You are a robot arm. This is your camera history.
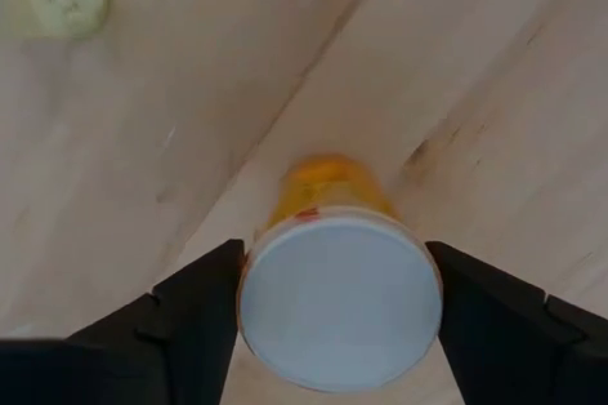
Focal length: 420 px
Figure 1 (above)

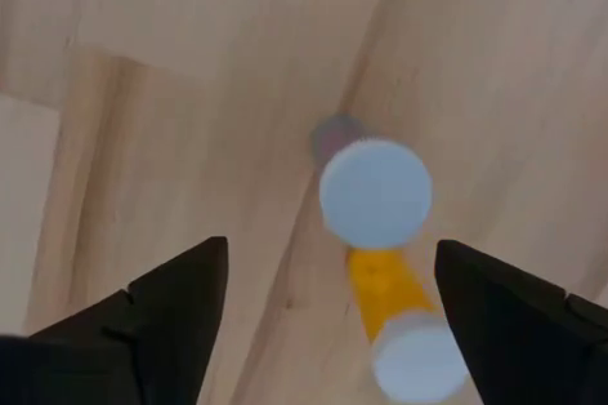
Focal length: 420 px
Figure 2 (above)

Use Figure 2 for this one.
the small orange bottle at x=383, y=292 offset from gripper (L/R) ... right by 16 millimeters
